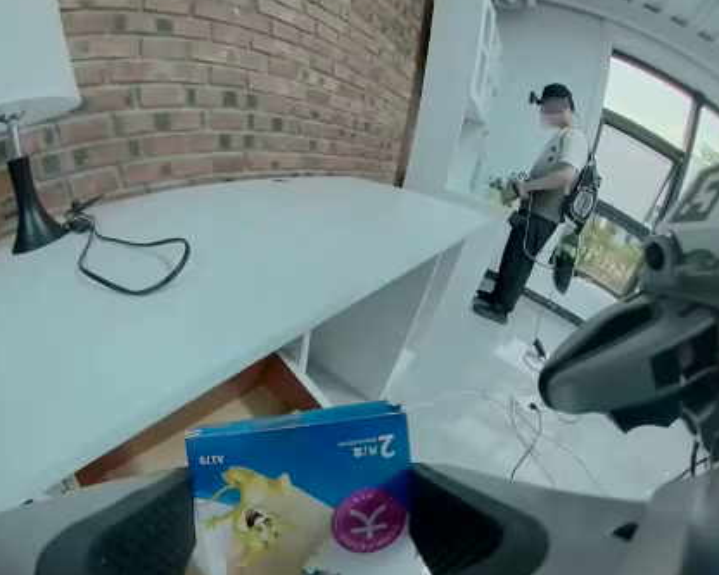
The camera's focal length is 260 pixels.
How far does the point at (104, 214) lie from the point of view of this shot?
[A] 34.3 cm
[B] 17.5 cm
[C] 8.9 cm
Answer: [A]
How far does the blue-and-white bandage box near (299, 534) lie from the point of view of this shot?
[A] 11.4 cm
[B] 6.3 cm
Answer: [B]
How far does the point at (344, 249) lie from the point of view of this shot?
[A] 60.7 cm
[B] 32.1 cm
[C] 16.9 cm
Answer: [B]
How far does the point at (339, 275) lie from the point of view of this shot?
[A] 44.8 cm
[B] 25.4 cm
Answer: [B]
